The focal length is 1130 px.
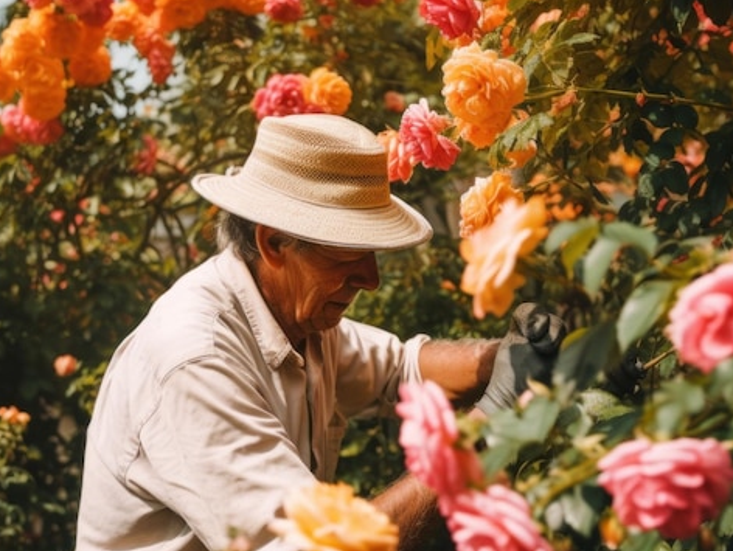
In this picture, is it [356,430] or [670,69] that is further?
[356,430]

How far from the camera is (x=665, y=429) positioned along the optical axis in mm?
881

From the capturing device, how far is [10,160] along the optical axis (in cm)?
373

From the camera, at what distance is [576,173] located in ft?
9.34

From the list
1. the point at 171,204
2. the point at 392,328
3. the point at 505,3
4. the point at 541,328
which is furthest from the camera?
the point at 171,204

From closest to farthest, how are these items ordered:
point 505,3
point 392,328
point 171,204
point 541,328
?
point 541,328
point 505,3
point 392,328
point 171,204

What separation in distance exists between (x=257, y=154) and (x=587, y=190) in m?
0.63

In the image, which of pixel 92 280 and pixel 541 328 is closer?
pixel 541 328

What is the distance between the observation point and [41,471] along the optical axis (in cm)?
390

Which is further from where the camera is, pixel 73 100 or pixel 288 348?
pixel 73 100

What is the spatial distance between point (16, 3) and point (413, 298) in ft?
5.63

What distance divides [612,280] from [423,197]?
1077 millimetres

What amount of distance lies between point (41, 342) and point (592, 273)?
3212 mm

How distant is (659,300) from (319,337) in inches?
49.1

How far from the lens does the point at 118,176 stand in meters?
3.84

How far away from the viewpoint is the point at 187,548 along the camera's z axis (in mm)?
1823

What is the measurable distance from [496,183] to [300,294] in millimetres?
397

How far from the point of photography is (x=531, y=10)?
2034 mm

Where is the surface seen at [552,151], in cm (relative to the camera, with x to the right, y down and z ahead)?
(35, -24, 216)

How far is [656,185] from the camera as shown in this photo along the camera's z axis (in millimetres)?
1962

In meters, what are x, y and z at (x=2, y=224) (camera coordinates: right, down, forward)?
(-1.26, -0.18, 3.89)

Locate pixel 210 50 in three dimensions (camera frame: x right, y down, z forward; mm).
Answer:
(-504, -727, 3626)

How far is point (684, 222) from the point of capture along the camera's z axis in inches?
76.7
